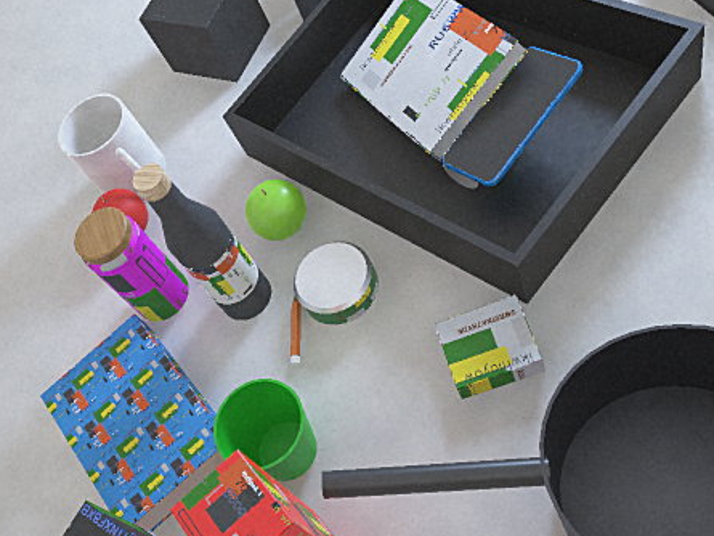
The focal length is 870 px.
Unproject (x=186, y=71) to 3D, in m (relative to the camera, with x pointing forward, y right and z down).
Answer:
(1.157, -0.228, -0.262)

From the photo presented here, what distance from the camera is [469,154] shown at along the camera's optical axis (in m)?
0.892

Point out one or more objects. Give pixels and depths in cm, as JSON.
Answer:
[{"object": "book", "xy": [135, 424], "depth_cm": 87.2}]

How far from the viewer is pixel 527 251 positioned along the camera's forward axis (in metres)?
0.801

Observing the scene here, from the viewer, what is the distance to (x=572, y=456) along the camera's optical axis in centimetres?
76.9

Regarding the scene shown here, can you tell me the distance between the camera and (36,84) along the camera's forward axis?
1.253m

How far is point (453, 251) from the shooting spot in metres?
0.869

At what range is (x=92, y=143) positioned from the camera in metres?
1.078

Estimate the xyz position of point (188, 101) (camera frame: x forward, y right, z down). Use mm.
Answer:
(1137, -222, -218)

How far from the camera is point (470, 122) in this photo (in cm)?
91.1

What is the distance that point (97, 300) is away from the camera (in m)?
1.016
